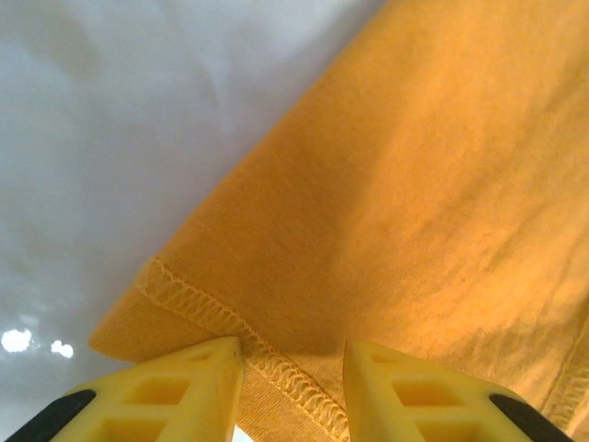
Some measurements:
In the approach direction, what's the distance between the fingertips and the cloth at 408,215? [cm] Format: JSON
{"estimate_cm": 2.2}
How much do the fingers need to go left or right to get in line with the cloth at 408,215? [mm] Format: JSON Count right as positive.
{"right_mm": 32}
